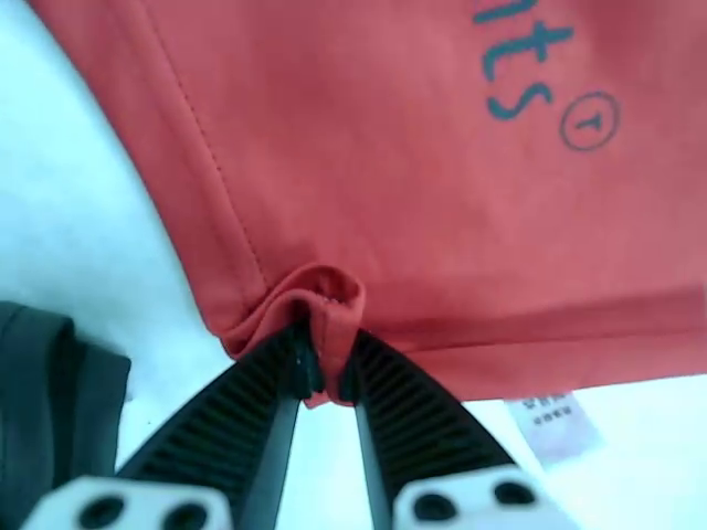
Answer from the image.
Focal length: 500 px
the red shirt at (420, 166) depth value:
0.124 metres
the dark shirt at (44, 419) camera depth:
0.123 metres
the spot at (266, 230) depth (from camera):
0.127 metres
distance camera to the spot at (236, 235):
0.126 metres
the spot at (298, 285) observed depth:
0.128 metres
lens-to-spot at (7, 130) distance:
0.118 metres
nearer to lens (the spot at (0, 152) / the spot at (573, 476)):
the spot at (0, 152)
